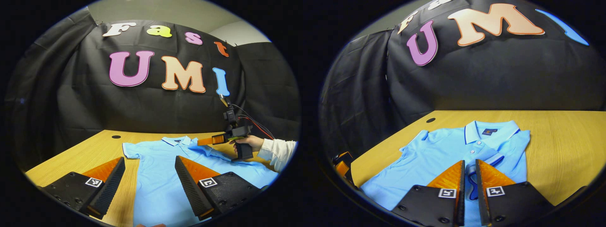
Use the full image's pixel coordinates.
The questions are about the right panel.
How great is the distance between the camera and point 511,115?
0.34 meters

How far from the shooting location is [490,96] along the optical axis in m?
0.40

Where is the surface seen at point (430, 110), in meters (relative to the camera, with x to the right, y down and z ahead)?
(-0.159, -0.023, 0.649)

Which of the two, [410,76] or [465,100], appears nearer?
[465,100]

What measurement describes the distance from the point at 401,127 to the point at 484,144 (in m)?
0.93

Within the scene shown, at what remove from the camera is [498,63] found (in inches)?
11.90

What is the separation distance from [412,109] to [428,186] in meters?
0.75

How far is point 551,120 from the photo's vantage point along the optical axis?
0.20 metres

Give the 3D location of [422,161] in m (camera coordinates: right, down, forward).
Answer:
(-0.093, 0.144, 0.232)

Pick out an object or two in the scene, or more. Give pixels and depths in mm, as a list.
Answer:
- shirt (444, 151): 260 mm
- small dark label (488, 131): 289 mm

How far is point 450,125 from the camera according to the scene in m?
0.42

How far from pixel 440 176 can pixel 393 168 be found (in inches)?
9.61

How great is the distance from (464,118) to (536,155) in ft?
1.09

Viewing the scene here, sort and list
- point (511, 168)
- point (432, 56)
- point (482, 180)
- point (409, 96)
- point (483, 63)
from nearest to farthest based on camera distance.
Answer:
point (482, 180) → point (511, 168) → point (483, 63) → point (432, 56) → point (409, 96)

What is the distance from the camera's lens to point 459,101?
0.51m

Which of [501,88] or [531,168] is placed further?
[501,88]

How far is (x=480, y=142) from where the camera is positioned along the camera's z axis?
24.7 cm

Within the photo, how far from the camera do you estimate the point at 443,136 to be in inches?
13.40
